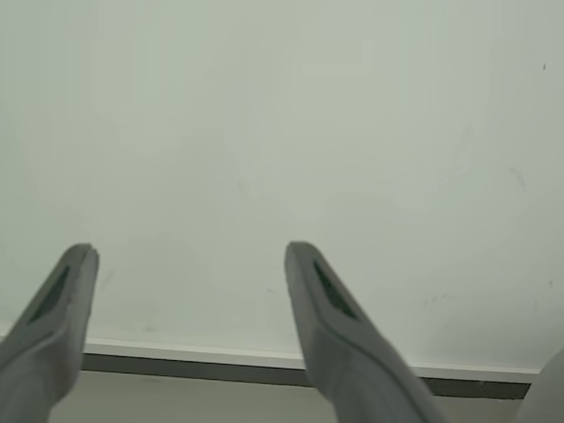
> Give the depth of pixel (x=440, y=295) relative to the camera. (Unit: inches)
33.7 inches
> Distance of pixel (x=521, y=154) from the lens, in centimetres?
78.4 centimetres
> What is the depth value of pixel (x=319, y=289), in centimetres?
9.5 centimetres
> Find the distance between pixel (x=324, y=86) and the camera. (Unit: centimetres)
68.5 centimetres
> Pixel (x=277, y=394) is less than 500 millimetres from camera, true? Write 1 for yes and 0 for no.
0
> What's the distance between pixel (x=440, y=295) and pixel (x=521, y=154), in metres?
0.258 metres
